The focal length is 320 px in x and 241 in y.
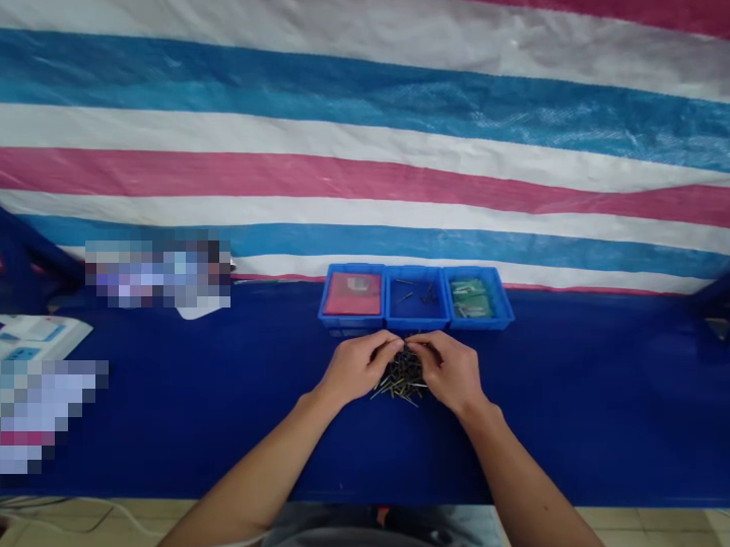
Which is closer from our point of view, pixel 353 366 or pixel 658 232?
pixel 353 366

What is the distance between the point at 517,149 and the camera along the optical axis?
14.31 inches

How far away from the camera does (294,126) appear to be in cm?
40.1

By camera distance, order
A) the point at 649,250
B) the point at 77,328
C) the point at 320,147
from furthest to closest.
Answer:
the point at 77,328, the point at 649,250, the point at 320,147

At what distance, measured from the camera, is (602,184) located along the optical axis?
1.209 ft

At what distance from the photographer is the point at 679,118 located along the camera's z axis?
0.306 m

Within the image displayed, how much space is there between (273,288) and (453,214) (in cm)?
35.5

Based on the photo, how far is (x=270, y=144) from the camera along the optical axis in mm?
426

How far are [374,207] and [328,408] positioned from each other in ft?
1.196

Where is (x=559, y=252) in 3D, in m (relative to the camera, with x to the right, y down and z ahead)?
(0.329, -0.046, 0.501)

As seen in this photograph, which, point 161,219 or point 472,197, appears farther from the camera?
point 161,219

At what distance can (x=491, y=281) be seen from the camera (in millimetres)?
532

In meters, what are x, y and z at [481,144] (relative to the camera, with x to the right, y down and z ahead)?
(0.139, -0.200, 0.372)

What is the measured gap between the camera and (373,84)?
13.55 inches

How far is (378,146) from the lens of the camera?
1.329 feet

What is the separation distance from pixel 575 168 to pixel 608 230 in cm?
17.8

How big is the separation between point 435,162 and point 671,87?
0.242 metres

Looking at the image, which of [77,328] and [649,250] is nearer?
[649,250]

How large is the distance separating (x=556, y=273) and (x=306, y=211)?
44.6cm

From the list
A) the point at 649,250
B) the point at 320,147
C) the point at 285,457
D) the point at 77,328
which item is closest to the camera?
the point at 285,457

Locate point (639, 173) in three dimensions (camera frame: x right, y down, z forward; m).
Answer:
(0.325, -0.157, 0.346)

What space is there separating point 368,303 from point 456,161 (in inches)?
11.05

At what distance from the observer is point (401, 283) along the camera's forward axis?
0.564 metres
